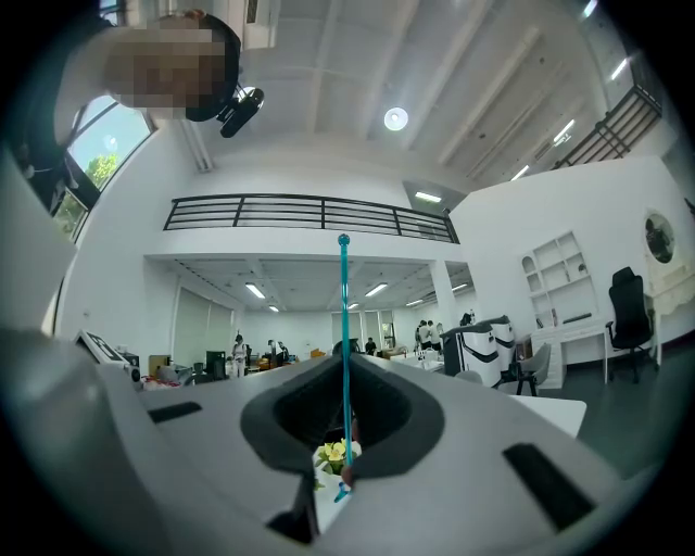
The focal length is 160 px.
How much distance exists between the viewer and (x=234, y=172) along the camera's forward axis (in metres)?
2.738

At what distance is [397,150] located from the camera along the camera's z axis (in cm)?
400.3

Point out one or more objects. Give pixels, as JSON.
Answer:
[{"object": "rod", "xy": [345, 327]}]

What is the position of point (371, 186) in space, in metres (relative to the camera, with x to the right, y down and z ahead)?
(0.570, -2.036, 3.440)

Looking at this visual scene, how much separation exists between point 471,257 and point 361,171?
10.278 feet

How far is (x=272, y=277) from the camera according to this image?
3.533 m

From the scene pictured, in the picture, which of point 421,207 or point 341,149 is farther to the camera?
point 421,207

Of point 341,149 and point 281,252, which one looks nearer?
point 281,252

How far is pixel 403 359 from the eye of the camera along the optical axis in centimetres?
416.1

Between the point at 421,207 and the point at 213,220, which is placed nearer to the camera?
the point at 213,220

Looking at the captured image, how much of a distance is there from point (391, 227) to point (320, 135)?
3.198 meters

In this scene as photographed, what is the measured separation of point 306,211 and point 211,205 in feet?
5.781

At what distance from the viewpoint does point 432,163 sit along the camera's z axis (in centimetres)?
423.7

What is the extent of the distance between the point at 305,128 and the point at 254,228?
3.263 metres

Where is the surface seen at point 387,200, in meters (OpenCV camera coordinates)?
(0.901, -1.687, 3.428)

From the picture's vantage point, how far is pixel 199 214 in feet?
7.432

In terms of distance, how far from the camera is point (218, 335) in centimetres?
448.6

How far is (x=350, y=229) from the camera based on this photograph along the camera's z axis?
2913 millimetres
